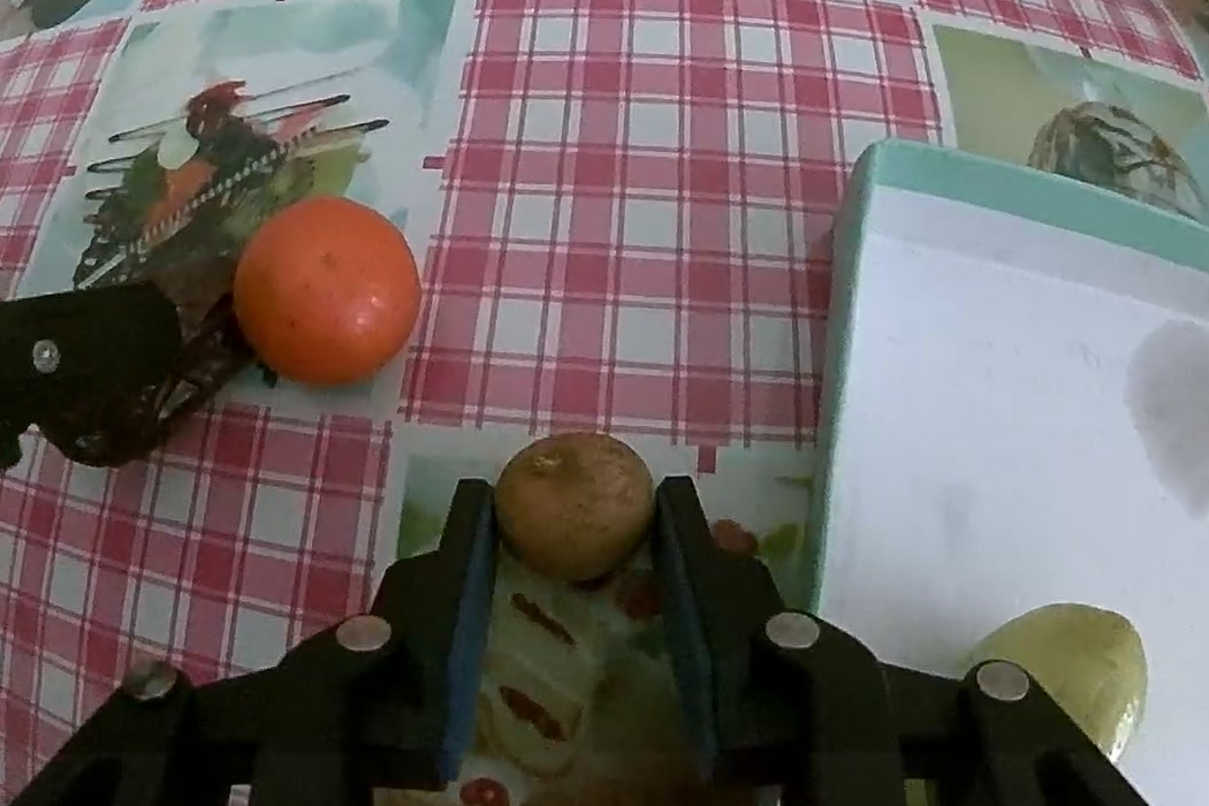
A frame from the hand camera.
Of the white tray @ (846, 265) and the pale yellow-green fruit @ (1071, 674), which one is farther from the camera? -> white tray
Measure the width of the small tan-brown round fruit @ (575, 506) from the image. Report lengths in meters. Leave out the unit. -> 0.024
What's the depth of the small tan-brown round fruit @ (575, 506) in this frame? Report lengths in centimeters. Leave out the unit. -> 10.2
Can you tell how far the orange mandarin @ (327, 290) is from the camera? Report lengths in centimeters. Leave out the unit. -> 11.9
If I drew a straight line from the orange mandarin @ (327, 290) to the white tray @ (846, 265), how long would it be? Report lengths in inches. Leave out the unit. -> 3.6
